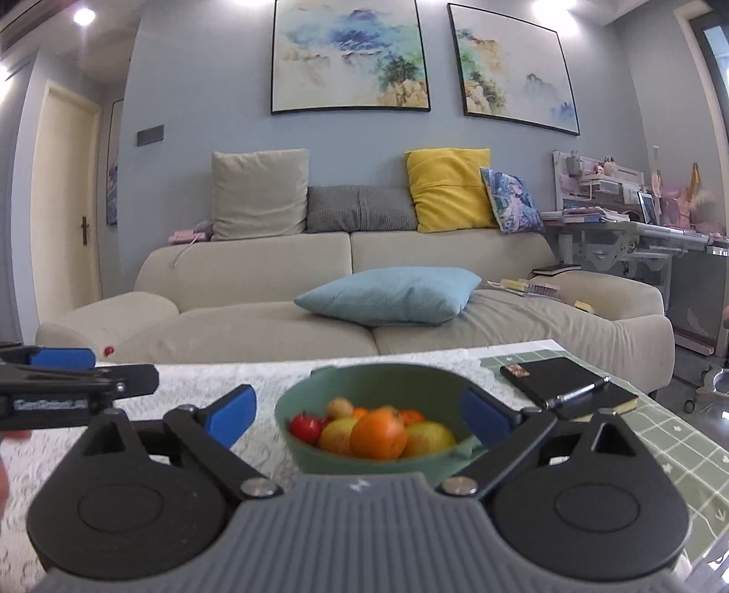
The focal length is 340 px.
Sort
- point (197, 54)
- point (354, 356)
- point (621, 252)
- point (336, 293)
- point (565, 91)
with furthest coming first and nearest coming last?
point (565, 91) → point (197, 54) → point (621, 252) → point (336, 293) → point (354, 356)

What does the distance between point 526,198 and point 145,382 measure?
1.697m

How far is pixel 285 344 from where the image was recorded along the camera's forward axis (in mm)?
768

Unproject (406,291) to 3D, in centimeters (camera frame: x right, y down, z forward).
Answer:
(11.3, -4.0, 83.6)

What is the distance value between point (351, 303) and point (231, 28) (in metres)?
1.709

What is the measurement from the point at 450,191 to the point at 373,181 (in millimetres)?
364

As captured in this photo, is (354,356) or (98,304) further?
(98,304)

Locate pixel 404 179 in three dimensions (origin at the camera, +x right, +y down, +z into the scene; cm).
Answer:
(21.1, -61.4, 155.5)

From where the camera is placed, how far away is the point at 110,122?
7.135 ft

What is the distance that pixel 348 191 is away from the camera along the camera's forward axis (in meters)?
1.470

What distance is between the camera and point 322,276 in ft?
4.500

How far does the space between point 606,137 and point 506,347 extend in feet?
6.422

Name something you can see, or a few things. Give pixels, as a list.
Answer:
- beige sofa (255, 314)

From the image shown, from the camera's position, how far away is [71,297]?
6.709 ft

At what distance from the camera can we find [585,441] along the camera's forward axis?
0.203 feet

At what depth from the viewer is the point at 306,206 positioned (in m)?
1.474

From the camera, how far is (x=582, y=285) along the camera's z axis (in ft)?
3.536

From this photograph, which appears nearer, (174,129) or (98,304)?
(98,304)
